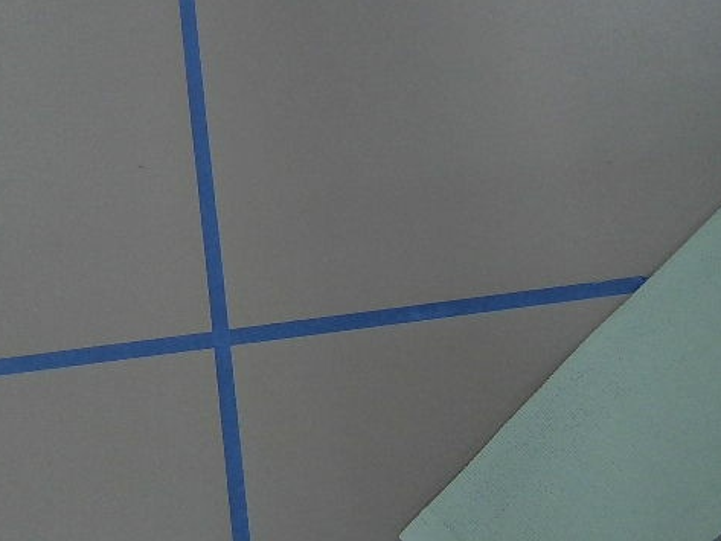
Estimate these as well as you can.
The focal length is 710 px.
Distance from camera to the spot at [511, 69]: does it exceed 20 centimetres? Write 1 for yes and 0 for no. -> 1
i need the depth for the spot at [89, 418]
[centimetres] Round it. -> 42 centimetres from the camera.
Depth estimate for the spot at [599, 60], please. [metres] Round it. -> 0.46 metres, roughly.
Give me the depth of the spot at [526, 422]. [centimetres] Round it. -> It's roughly 43 centimetres from the lens.
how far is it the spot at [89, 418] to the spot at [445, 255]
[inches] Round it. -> Approximately 9 inches.
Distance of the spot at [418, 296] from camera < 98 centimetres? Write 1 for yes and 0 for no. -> 1
